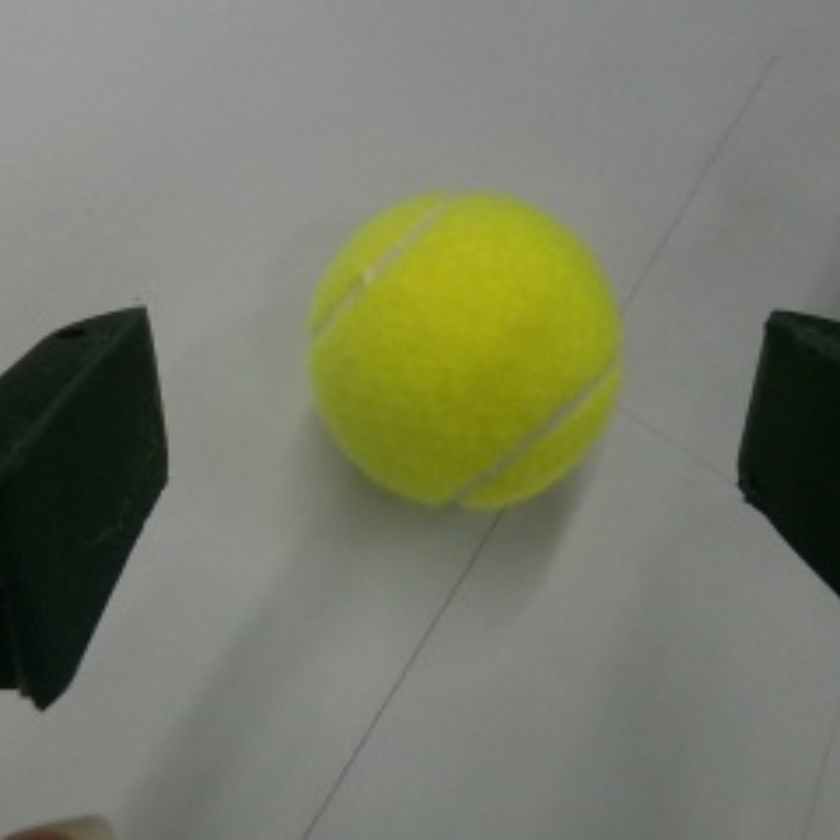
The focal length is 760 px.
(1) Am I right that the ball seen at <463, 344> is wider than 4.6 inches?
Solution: no
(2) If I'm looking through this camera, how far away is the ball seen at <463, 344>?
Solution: 13.5 centimeters
